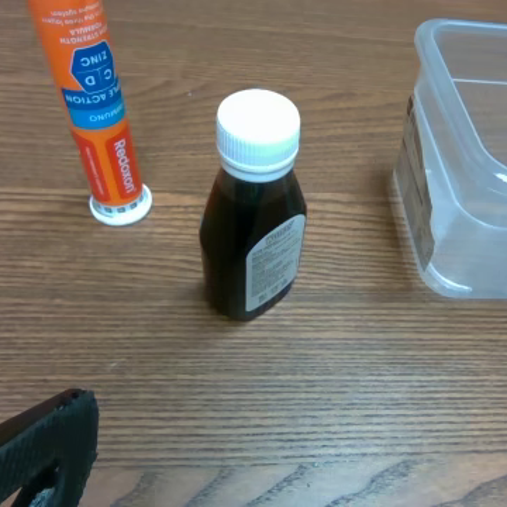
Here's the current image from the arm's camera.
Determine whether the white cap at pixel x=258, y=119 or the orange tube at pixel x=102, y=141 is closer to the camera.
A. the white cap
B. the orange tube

A. the white cap

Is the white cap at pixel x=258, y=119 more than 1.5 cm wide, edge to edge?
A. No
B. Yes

B. Yes

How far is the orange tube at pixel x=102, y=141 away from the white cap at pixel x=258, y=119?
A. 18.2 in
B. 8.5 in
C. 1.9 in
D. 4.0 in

D. 4.0 in

